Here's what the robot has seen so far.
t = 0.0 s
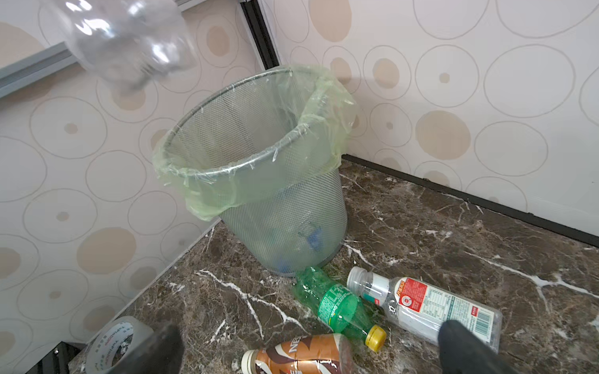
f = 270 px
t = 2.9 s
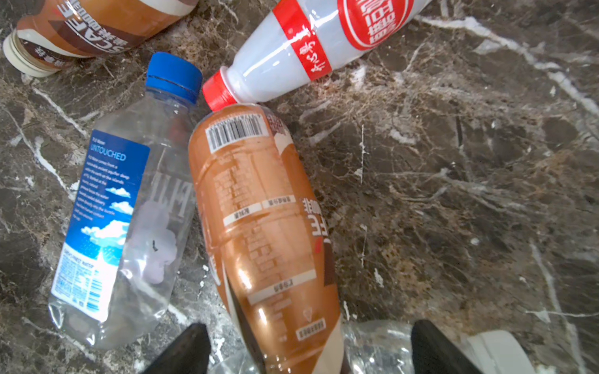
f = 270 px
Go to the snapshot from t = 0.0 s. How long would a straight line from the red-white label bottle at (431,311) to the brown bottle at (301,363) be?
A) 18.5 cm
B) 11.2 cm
A

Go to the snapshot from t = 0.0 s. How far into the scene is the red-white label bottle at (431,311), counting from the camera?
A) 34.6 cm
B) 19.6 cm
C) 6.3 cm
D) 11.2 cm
A

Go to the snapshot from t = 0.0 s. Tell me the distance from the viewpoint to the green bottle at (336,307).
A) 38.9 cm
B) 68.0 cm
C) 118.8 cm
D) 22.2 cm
A

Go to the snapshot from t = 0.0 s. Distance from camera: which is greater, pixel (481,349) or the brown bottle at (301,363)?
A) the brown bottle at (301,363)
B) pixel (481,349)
A

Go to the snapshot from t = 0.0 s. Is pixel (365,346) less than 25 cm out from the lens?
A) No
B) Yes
A

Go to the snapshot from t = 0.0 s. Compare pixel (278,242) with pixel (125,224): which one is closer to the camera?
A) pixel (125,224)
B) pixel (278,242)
B

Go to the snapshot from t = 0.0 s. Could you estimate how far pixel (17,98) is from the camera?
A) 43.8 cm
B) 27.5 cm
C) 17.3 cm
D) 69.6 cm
A

